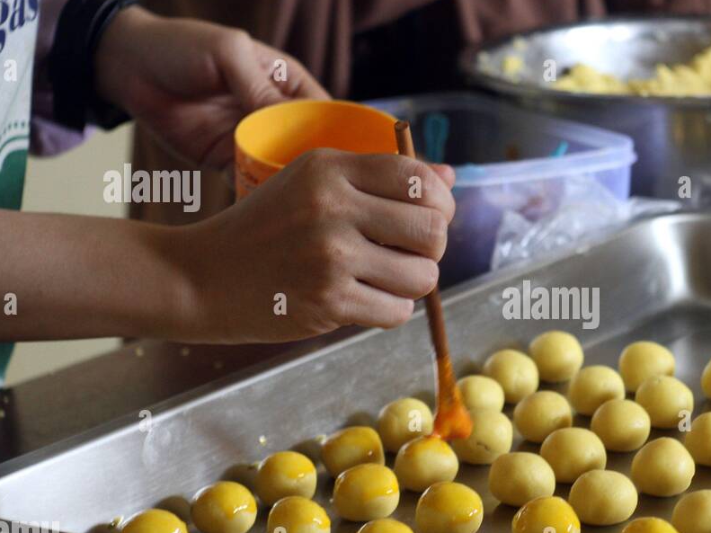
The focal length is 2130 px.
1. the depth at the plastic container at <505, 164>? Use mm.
1072 millimeters.
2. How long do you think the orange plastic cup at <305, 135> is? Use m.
0.073 meters.
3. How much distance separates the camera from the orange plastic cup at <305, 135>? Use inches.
37.5 inches.
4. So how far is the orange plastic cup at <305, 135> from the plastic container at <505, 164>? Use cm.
14.8 centimeters.
